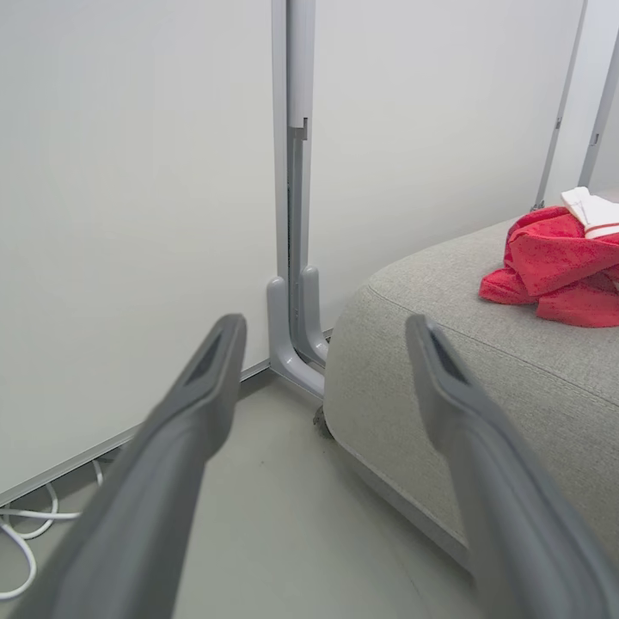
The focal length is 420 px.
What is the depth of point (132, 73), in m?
0.48
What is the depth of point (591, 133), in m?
1.22
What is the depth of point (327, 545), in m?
0.56
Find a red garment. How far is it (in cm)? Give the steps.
Pixel: (602, 280)
Edge pixels: (590, 326), (606, 224)
Size in pixels = √((606 - 590)² + (326 - 224)²) = 103 px
Real size ≈ 9.4 cm
Depth = focal length · real size / size in pixels = 420 · 9.4 / 103 = 38.3 cm
